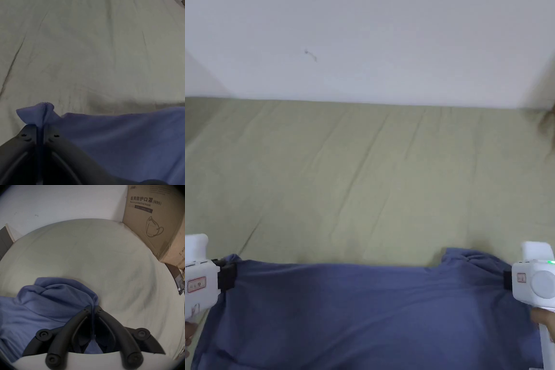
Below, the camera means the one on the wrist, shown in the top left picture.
### What's the camera depth reading for point column 101, row 104? Tell me briefly.
I'd say 27.4 cm.

### Point column 62, row 104 vs point column 67, row 9, which is nearer the lens? Tell me briefly.
That would be point column 62, row 104.

### So how far away from us is point column 177, row 3 in this picture? Tell me briefly.
I'd say 84.9 cm.

### How far is point column 29, row 9 from where the picture was taken? Tell me briefly.
32.8 cm or so.

### Guess how far point column 48, row 11 is from the lens. Tell me briefly.
Looks like 34.7 cm.

